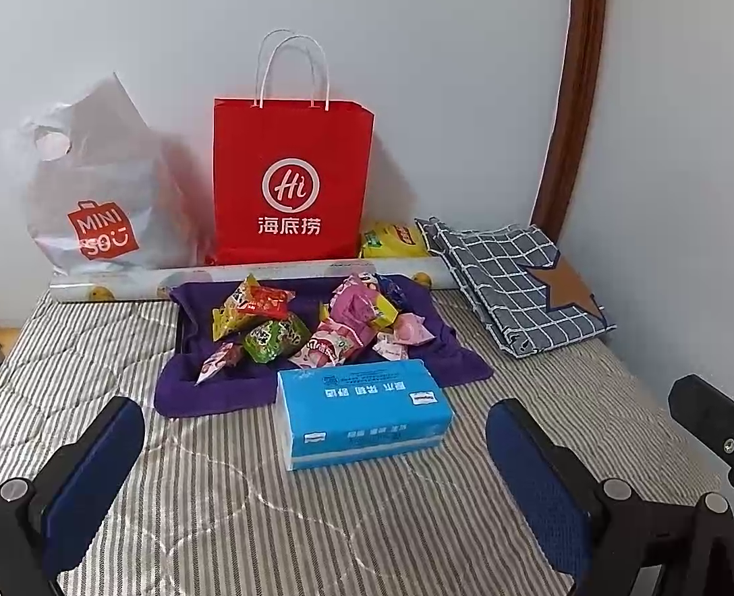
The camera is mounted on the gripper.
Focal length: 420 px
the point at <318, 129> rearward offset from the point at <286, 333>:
7.5 cm
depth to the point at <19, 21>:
36.6 cm
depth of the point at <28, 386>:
36.1 cm
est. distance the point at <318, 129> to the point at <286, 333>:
28.9 cm
